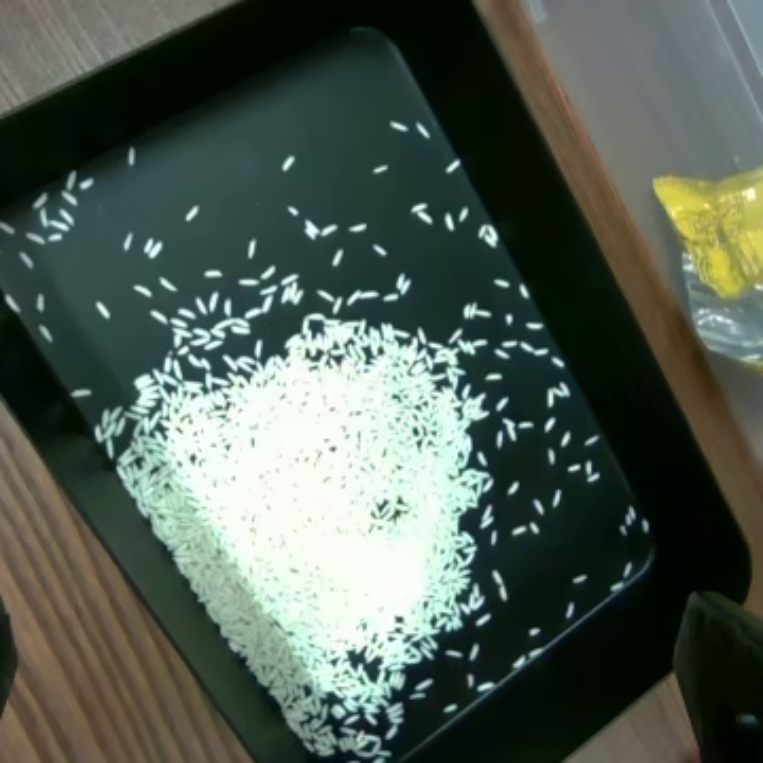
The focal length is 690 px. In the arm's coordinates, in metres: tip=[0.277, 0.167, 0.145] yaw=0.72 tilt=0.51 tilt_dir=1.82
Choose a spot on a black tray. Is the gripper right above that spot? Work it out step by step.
Black tray: at (134, 98)
Where the gripper would land: (241, 474)
Offset right in the image ≈ -0.037 m
Offset up in the image ≈ 0.122 m
Image right, in the arm's axes = (cos(yaw), sin(yaw)) = (cos(0.72), sin(0.72)) = (0.752, 0.659)
Image up, in the arm's axes = (-sin(yaw), cos(yaw)) = (-0.659, 0.752)
Move = offset right * image right + offset up * image up = -0.037 * (0.752, 0.659) + 0.122 * (-0.659, 0.752) = (-0.108, 0.067) m
Target = tip + move = (0.277, 0.167) + (-0.108, 0.067) = (0.169, 0.234) m
Distance to move = sqrt((-0.108)^2 + 0.067^2) = 0.127 m
Lined up (within 0.02 m)? 0.127 >= 0.02, so no
